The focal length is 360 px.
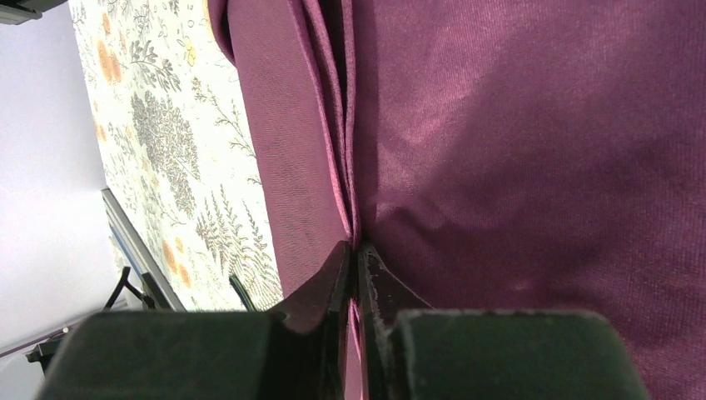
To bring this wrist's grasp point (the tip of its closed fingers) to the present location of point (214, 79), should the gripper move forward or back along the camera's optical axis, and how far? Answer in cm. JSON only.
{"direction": "forward", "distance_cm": 6.5}

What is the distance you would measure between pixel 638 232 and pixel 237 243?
22.9 cm

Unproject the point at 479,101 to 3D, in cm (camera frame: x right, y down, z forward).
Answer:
(3.3, -2.8, 9.7)

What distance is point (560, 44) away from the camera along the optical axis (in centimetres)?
8.1

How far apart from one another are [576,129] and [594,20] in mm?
23

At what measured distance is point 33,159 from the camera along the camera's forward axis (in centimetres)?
52.1

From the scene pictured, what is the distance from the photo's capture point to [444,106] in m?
0.105

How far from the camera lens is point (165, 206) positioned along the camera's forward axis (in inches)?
14.19

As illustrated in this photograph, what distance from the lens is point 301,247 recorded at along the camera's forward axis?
6.69 inches

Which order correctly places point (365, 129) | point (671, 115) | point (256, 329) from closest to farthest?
point (256, 329) → point (671, 115) → point (365, 129)

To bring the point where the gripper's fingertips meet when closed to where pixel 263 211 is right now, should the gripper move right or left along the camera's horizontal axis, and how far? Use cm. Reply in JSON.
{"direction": "left", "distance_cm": 5.4}

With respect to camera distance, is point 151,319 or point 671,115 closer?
point 151,319

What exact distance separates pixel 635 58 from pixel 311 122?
0.099m

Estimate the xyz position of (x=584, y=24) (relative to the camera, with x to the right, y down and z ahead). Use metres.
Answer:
(0.049, -0.039, 0.077)

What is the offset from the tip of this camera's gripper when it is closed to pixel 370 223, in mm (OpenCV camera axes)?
(6, -11, -12)

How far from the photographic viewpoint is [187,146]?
27.2 cm

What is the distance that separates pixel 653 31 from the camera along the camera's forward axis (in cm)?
7.0

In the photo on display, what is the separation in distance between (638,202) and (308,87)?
10.7cm

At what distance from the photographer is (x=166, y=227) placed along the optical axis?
0.381 meters

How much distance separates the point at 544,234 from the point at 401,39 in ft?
0.228

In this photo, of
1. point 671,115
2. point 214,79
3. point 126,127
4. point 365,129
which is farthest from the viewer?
point 126,127

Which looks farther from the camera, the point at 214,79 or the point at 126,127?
the point at 126,127

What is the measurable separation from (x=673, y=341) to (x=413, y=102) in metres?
0.088

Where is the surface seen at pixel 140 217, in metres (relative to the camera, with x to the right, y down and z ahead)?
(-0.277, 0.016, 0.458)

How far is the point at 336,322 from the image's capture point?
0.067m

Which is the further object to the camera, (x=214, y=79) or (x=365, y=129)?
(x=214, y=79)

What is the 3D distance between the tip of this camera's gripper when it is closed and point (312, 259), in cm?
2.7
